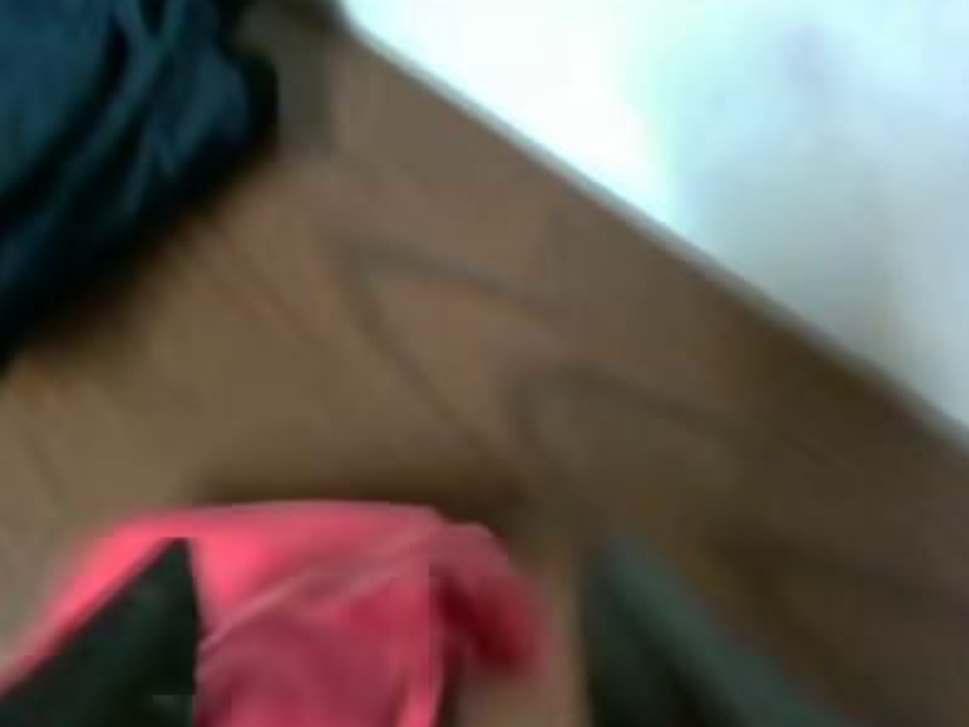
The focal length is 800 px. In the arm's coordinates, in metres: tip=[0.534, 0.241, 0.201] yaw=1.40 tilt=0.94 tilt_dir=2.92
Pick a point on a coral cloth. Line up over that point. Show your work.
Coral cloth: pixel (316, 605)
Where the gripper would land: (342, 696)
Gap right in the picture ≈ -0.010 m
Gap up in the picture ≈ 0.027 m
Picture right, in the arm's axes = (cos(yaw), sin(yaw)) = (cos(1.40), sin(1.40)) = (0.170, 0.985)
Picture up, in the arm's axes = (-sin(yaw), cos(yaw)) = (-0.985, 0.170)
Move = gap right × picture right + gap up × picture up = -0.010 × (0.170, 0.985) + 0.027 × (-0.985, 0.170) = (-0.028, -0.005) m
Goal = tip + move = (0.534, 0.241) + (-0.028, -0.005) = (0.506, 0.236) m
Length of the move = √((-0.028)² + (-0.005)²) = 0.028 m
Lined up already (within 0.02 m)? 0.028 ≥ 0.02, so no
